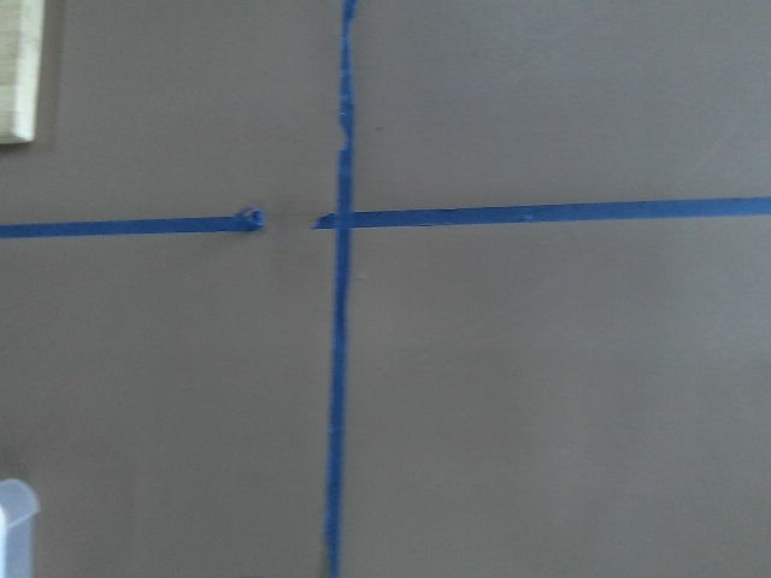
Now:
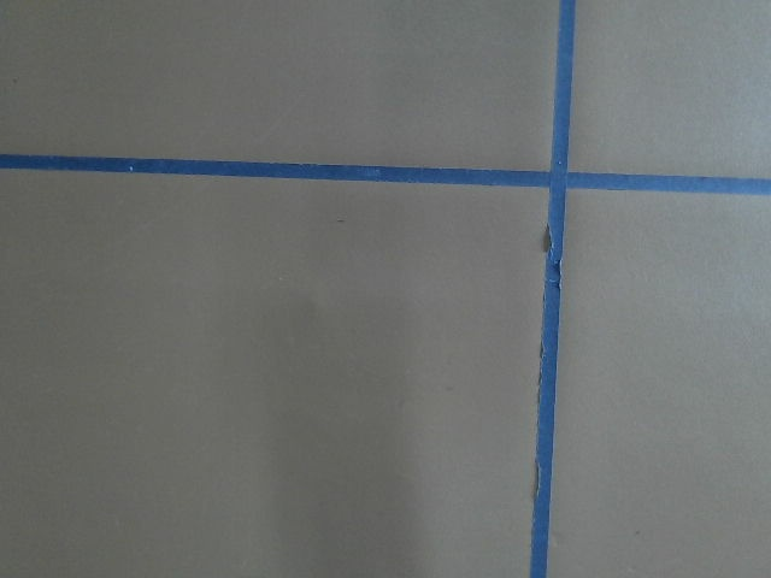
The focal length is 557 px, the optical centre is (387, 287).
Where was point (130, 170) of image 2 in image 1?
[529, 219]
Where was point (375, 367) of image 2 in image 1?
out of view
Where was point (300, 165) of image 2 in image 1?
[747, 199]
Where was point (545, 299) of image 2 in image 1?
out of view
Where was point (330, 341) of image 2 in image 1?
out of view
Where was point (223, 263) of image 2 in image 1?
[656, 321]
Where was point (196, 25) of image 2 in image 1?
[596, 48]
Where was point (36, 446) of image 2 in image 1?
[435, 547]
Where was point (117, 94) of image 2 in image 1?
[504, 134]
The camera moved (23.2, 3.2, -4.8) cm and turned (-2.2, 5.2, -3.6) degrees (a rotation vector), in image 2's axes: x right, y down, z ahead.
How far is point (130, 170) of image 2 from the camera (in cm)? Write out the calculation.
Match in image 1: (529, 219)
Lens distortion: small
With the camera's turn undone = (529, 219) rotated by (2.2, -5.2, 3.6) degrees = (481, 206)
Parallax in x = 481 - 130 = 351 px
Pixels from centre = 481 - 387 = 94 px
Depth = (focal length * move right - pixels from centre * move ahead) / parallax = (557 * 23.2 - 94 * (-4.8)) / 351 = (12922.4 - (-451.2)) / 351 = 13373.6 / 351 = 38.1 cm
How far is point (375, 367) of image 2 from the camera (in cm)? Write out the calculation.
Match in image 1: out of view, so can't triangulate
Estimated depth ≈ 36.7 cm
